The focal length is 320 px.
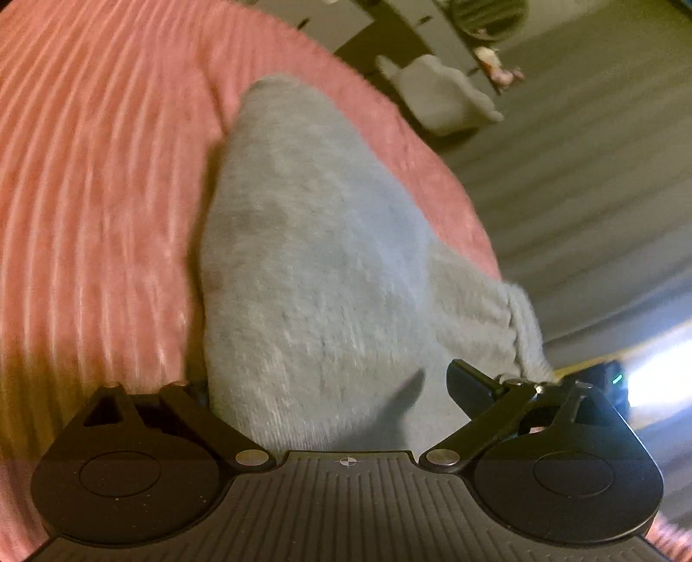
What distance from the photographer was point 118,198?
123 mm

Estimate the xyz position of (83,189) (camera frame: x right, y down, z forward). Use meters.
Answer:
(-0.123, -0.046, 0.108)

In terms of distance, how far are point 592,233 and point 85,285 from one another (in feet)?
4.736

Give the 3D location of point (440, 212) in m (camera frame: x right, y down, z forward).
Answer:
(0.138, -0.111, 0.461)

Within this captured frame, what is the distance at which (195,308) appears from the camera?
14.1cm

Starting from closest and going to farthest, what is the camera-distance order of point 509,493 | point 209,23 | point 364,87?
point 509,493, point 209,23, point 364,87

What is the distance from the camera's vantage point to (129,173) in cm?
12.9

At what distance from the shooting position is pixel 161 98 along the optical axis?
0.499ft

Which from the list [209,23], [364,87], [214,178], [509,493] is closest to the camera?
[509,493]

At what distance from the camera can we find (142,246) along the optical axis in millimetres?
128

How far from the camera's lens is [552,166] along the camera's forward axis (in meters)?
1.151

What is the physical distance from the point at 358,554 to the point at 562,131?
5.372ft

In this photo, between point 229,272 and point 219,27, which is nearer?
point 229,272

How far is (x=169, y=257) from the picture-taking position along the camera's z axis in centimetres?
13.7

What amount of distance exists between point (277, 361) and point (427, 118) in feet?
4.457

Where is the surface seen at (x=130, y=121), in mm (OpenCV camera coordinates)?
(-121, -92, 133)

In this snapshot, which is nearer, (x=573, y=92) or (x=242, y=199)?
(x=242, y=199)

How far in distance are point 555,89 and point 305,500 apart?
5.914 ft

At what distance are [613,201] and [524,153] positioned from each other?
0.474 m

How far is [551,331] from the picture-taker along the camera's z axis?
110.0cm

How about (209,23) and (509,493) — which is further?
(209,23)

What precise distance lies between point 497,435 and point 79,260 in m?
0.162

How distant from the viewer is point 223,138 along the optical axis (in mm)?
186
